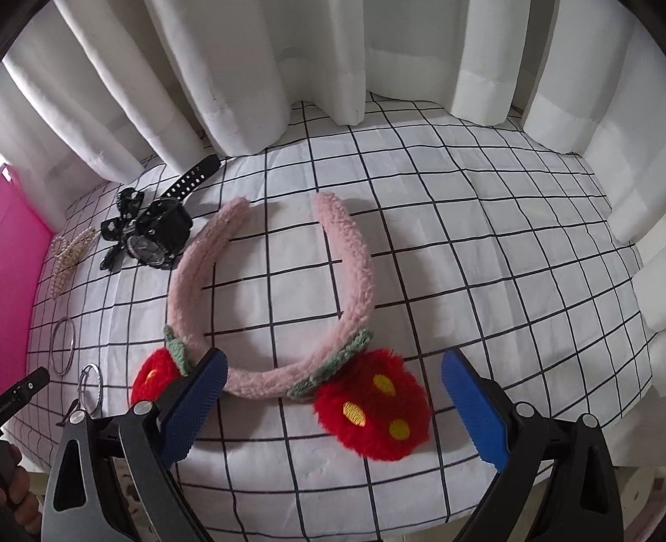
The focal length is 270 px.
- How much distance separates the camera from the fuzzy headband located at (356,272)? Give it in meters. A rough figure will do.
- Looks like 0.16 meters.
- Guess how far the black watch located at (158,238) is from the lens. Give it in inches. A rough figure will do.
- 7 inches.
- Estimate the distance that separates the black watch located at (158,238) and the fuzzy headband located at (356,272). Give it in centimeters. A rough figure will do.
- I'd say 15 centimeters.
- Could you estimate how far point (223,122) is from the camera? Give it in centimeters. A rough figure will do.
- Its depth is about 21 centimeters.
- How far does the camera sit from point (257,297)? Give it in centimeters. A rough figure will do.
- About 19 centimeters.
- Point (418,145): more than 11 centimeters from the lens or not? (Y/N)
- Y.
